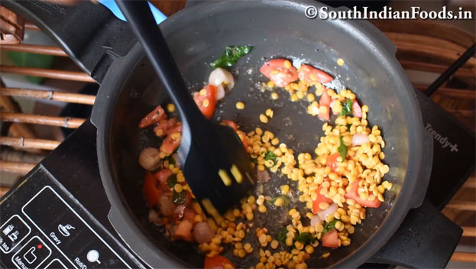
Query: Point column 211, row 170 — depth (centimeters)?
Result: 45.4 cm.
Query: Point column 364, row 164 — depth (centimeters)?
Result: 48.1 cm.
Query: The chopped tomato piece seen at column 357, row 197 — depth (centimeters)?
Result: 46.9 cm.
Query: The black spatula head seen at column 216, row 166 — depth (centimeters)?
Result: 45.6 cm.
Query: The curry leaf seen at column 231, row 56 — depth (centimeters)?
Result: 50.9 cm.
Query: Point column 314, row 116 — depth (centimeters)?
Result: 50.4 cm.
